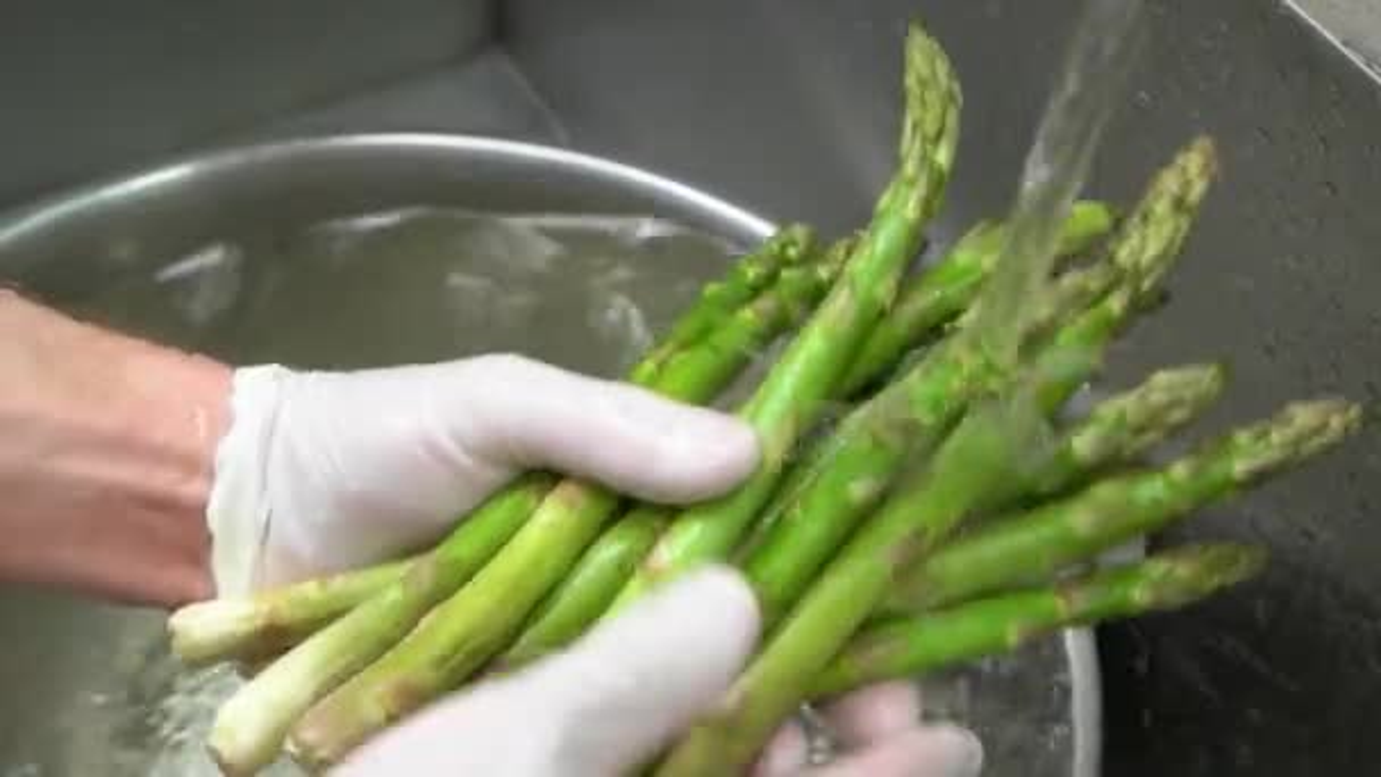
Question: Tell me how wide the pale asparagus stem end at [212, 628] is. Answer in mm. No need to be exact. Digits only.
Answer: 15

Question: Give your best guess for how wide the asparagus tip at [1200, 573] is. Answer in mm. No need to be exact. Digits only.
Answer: 14

